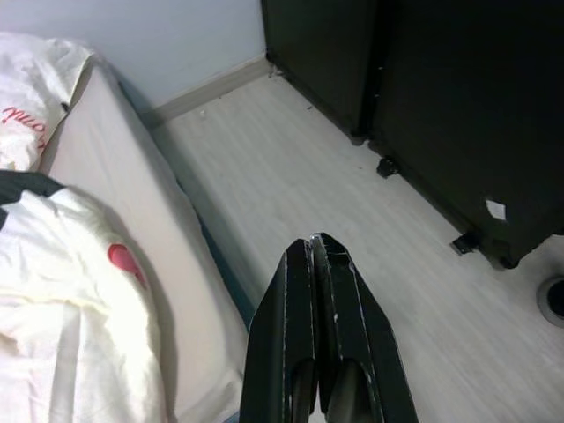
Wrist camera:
Between the surface at (396, 364) and the surface at (315, 297), what's the distance?
Options: 1 cm | 2 cm
2 cm
Depth reading at the surface at (225, 127)?
Options: 118 cm | 169 cm
118 cm
How far is the surface at (282, 344) from me, looking through this camera?
Options: 13 cm | 7 cm
7 cm
Please give distance of the surface at (282, 344) from the surface at (419, 316).
Options: 23 cm | 44 cm | 84 cm | 159 cm
84 cm
Could you tell me how far apart the surface at (343, 129) and the surface at (512, 204) really are?
Options: 28 cm | 52 cm | 94 cm
52 cm
Work out how far the surface at (396, 364) is from the camera's viewpoint.
Options: 13 cm | 7 cm | 4 cm
7 cm
Work out whether the surface at (315, 297) or the surface at (419, 316) is the more distant one.
Options: the surface at (419, 316) | the surface at (315, 297)
the surface at (419, 316)
Is the camera more than 45 cm away from the surface at (512, 204)?
Options: No | Yes
Yes
